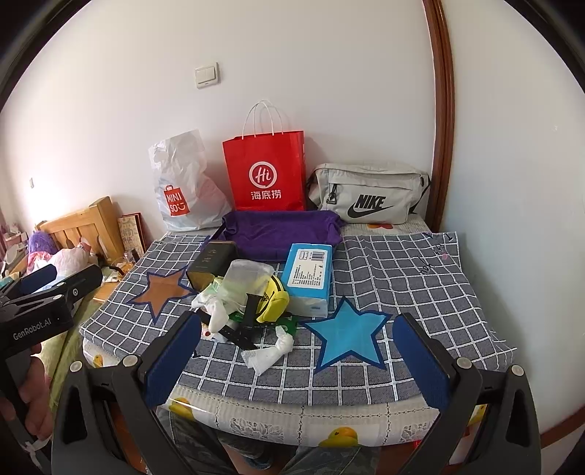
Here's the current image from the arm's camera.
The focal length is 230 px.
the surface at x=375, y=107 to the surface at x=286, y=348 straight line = 73.4 centimeters.
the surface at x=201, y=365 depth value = 31.9 centimeters.
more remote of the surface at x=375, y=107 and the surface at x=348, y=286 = The surface at x=375, y=107.
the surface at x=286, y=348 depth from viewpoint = 33.5 centimeters.
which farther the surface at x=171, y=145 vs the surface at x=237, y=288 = The surface at x=171, y=145.
